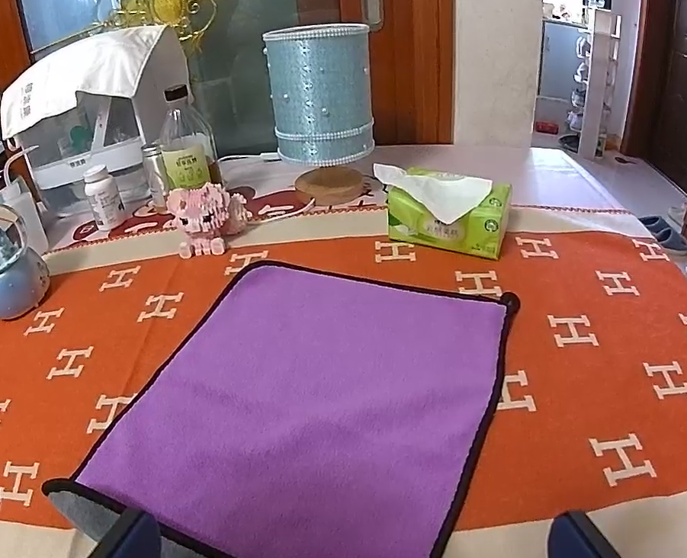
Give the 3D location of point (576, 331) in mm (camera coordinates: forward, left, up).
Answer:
(420, -230, -43)

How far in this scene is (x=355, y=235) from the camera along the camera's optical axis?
0.58 meters

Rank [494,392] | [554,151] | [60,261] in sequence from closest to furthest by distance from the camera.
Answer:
[494,392] < [60,261] < [554,151]

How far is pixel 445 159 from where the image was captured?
2.563 feet

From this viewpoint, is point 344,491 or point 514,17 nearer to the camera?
point 344,491

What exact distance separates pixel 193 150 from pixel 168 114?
6.5cm

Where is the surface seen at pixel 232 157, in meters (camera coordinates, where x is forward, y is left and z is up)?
(0.874, 0.212, 0.243)

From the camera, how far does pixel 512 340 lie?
0.41 metres

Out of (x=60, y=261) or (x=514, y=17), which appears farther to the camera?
(x=514, y=17)

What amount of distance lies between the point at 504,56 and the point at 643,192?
7.240ft

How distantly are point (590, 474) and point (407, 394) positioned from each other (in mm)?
162

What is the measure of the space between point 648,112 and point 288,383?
3.39 metres

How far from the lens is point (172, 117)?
574 millimetres

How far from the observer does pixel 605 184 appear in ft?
7.99

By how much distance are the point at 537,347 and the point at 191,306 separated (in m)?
0.36

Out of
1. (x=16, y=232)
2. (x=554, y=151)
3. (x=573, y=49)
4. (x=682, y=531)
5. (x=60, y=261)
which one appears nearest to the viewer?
(x=682, y=531)

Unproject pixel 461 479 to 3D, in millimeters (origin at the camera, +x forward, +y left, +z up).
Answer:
(300, -84, -140)

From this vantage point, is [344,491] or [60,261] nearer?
[344,491]

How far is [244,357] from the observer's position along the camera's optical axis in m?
0.41

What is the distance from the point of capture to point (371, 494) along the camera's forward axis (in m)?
0.30

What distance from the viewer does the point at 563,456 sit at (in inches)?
12.17

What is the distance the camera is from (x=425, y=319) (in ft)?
1.43

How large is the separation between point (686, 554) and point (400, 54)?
81.4 centimetres
